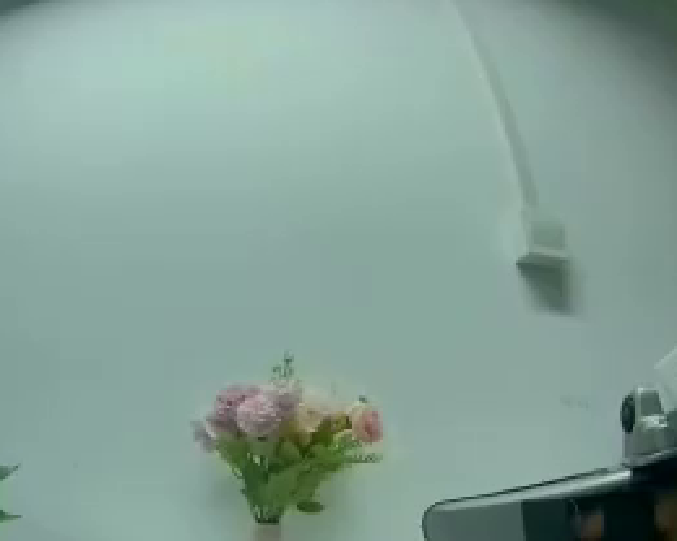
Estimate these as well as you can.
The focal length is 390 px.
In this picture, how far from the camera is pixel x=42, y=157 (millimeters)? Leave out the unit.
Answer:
707
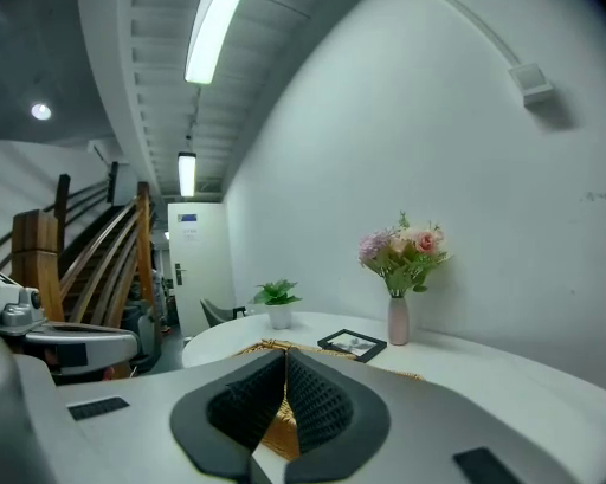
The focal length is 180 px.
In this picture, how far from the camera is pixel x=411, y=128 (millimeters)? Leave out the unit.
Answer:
478
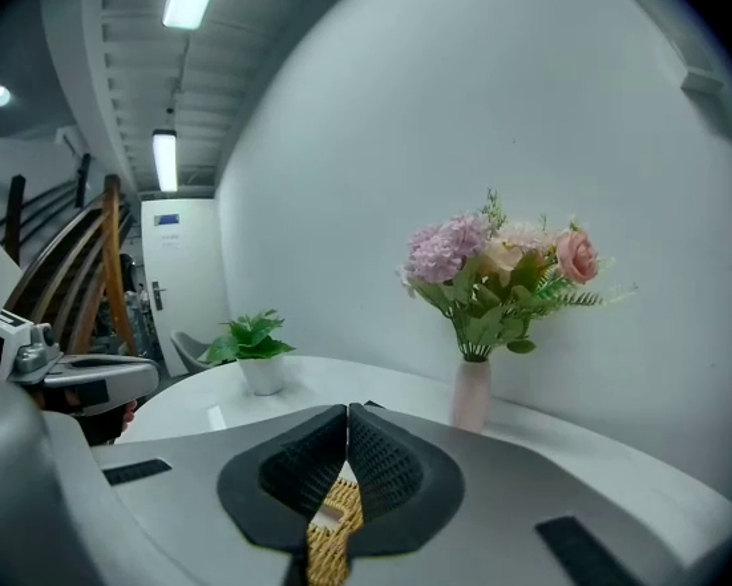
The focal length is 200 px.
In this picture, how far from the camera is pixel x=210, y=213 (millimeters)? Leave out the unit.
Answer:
1938
